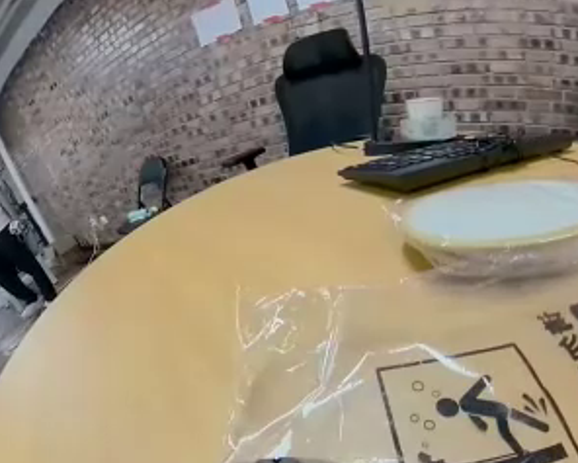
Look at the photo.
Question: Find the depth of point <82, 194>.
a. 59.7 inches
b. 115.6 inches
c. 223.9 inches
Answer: b

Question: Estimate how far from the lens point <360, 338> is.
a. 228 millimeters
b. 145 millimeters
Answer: b

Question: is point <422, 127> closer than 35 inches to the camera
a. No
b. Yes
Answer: b

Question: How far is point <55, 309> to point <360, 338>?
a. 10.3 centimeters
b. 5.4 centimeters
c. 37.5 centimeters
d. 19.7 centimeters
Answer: c

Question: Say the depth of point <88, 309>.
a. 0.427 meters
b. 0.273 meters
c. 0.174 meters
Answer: b

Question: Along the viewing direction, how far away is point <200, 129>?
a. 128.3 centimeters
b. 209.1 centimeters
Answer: b

